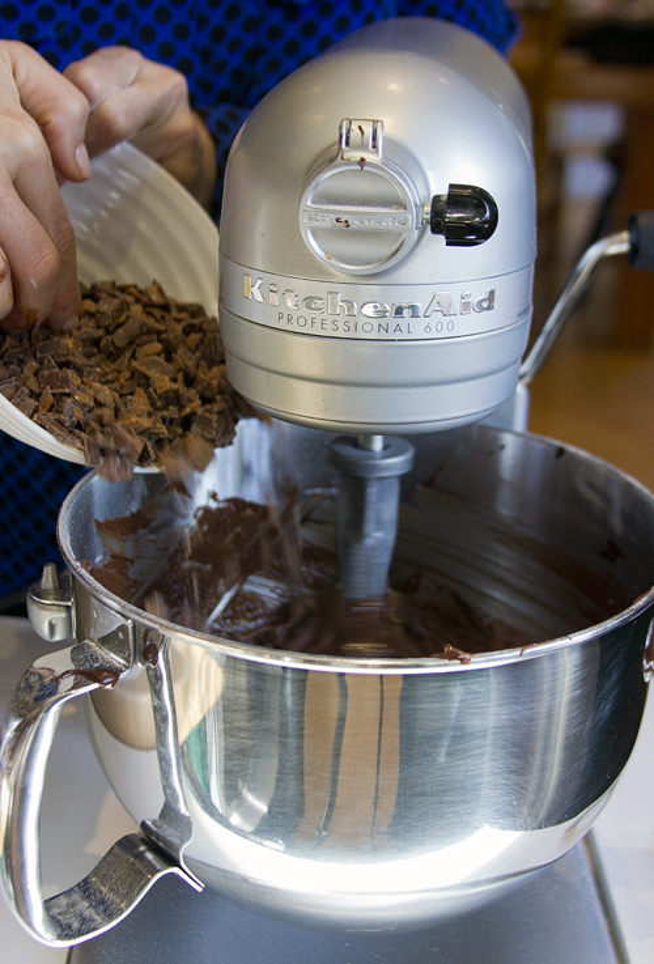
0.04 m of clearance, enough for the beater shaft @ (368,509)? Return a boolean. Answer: True
